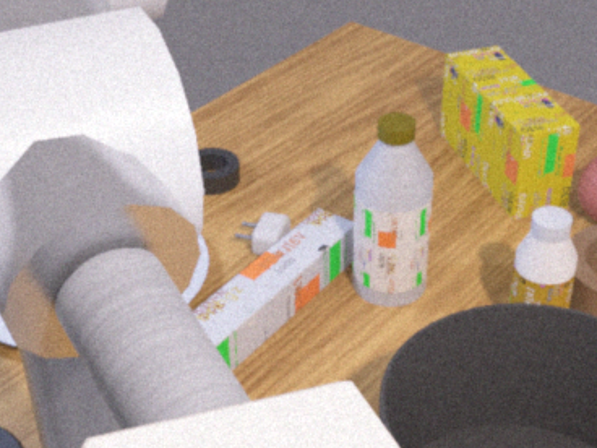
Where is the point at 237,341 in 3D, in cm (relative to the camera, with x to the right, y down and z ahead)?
(-4.7, 9.2, 91.3)

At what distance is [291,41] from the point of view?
2.934 metres

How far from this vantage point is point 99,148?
0.409 meters

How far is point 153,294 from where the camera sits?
1.269 ft

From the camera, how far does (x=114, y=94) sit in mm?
417

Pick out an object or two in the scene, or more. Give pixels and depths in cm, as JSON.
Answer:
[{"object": "bottle", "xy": [545, 260], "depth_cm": 89.0}]

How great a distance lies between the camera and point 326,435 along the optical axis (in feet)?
1.186

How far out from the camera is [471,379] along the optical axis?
0.834 m

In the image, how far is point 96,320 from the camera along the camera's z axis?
38.3 centimetres

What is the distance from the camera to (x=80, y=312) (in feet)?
1.274

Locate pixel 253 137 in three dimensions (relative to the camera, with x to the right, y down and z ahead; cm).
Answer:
(-4.6, -8.9, 121.4)
